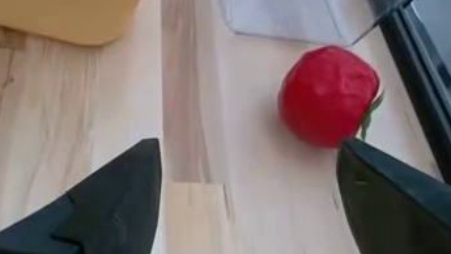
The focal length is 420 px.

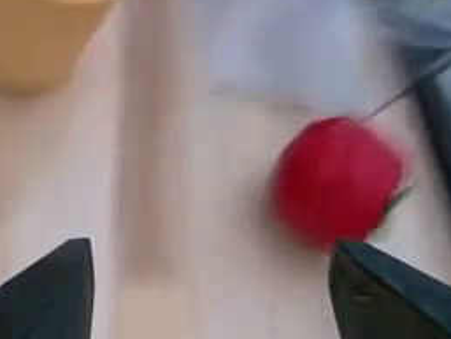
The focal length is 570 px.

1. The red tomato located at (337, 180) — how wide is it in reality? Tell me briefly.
I'd put it at 5.8 centimetres.
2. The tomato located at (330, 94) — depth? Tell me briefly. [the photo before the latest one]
27.1 centimetres or so.
